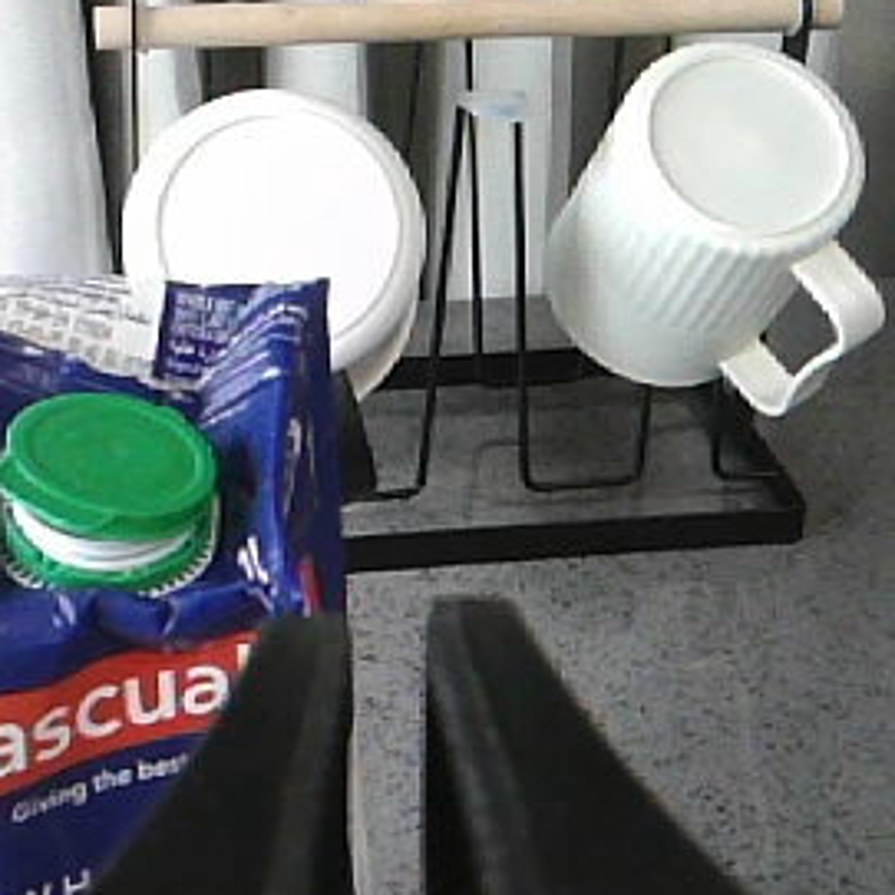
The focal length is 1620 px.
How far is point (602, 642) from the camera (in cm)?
51.3
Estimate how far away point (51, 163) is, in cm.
68.4
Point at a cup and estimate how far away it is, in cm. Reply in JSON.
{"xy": [708, 206], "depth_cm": 48.2}
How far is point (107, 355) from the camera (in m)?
0.261
